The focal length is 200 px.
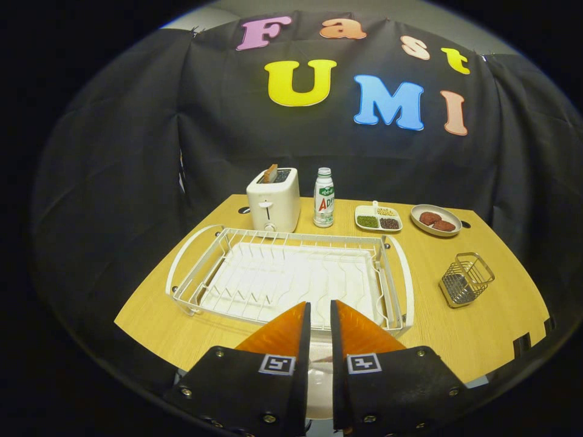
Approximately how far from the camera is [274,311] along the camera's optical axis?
0.324 metres

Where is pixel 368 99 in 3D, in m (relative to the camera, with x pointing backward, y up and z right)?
(-0.687, 0.618, 0.314)

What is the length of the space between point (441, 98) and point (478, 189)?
0.618m

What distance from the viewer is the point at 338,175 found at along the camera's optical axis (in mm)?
870

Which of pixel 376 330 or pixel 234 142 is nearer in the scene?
pixel 376 330

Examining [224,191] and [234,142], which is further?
[224,191]

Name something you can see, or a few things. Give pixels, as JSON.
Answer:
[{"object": "dish rack", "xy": [399, 285]}]

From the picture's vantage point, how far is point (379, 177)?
84.2cm

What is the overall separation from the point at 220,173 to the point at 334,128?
1.939 feet

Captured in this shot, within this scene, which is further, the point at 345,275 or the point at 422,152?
the point at 422,152

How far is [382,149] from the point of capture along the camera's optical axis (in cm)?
78.1

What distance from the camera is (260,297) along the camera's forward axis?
1.170ft

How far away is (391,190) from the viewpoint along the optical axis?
0.859 m

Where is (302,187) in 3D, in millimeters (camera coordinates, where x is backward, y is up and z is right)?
(-919, 168, 47)

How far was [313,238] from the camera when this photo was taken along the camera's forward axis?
1.481 ft

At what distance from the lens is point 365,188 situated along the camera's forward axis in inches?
34.54

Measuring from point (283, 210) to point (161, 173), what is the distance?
715 mm

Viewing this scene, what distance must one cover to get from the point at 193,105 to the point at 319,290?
107.1 cm
